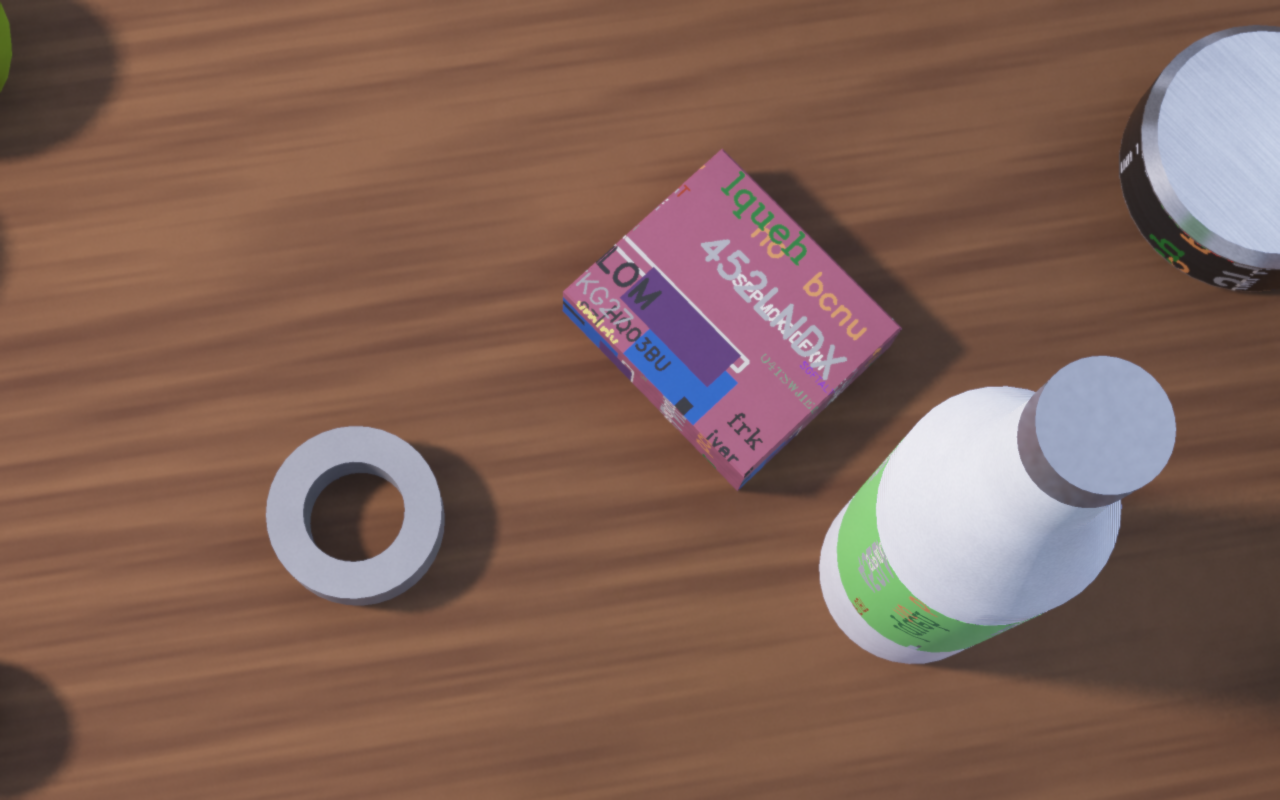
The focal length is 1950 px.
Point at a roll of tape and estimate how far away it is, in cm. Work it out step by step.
Pixel: (336, 463)
Opposite edges: (293, 452), (419, 578)
Size in pixels = √((419 − 293)² + (578 − 452)²) = 178 px
Actual size ≈ 5.7 cm
Depth = focal length × actual size ÷ size in pixels = 1950 × 5.7 ÷ 178 = 62.4 cm
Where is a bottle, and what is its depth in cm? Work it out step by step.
Pixel: (994, 510)
Opposite edges: (950, 399), (1048, 610)
Size in pixels = √((1048 − 950)² + (610 − 399)²) = 233 px
Actual size ≈ 5.9 cm
Depth = focal length × actual size ÷ size in pixels = 1950 × 5.9 ÷ 233 = 49.4 cm
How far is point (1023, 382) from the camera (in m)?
0.65
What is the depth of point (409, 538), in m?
0.61
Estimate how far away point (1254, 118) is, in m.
0.64
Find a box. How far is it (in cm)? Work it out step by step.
Pixel: (729, 318)
Opposite edges: (639, 223), (820, 411)
Size in pixels = √((820 − 639)² + (411 − 223)²) = 261 px
Actual size ≈ 8.5 cm
Depth = focal length × actual size ÷ size in pixels = 1950 × 8.5 ÷ 261 = 63.5 cm
